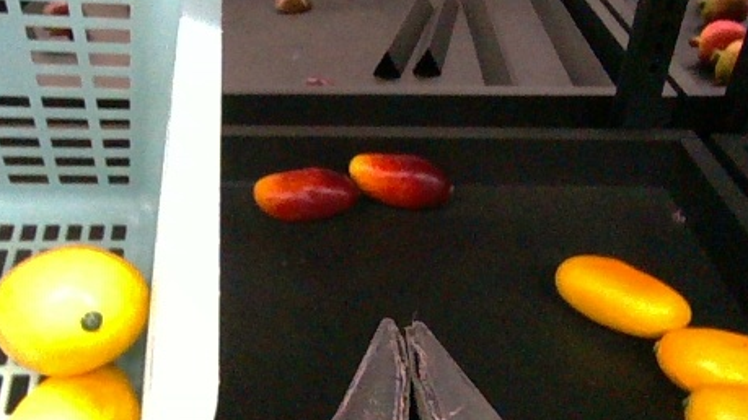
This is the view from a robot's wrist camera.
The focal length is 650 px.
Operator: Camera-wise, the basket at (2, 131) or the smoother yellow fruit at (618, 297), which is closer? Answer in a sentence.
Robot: The basket is nearer the lens.
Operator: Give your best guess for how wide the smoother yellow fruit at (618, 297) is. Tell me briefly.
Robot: Roughly 6.1 centimeters.
